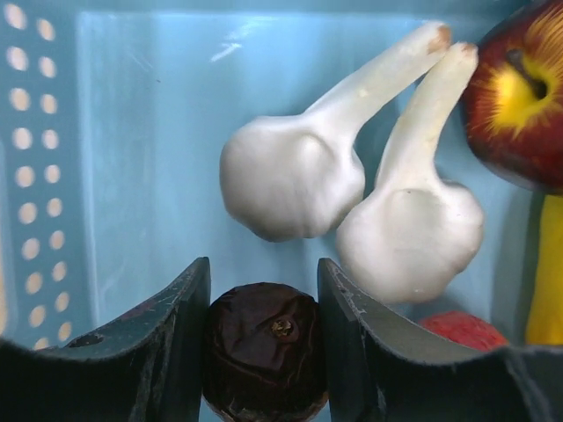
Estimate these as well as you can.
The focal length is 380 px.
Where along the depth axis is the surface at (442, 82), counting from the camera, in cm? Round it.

about 12 centimetres

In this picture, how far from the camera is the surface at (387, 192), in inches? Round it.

about 6 inches

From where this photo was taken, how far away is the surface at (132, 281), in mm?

about 192 millimetres

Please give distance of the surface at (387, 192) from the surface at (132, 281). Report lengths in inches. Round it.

about 5 inches

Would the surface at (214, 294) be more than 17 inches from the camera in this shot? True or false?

false

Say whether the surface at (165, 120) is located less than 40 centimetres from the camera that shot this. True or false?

true

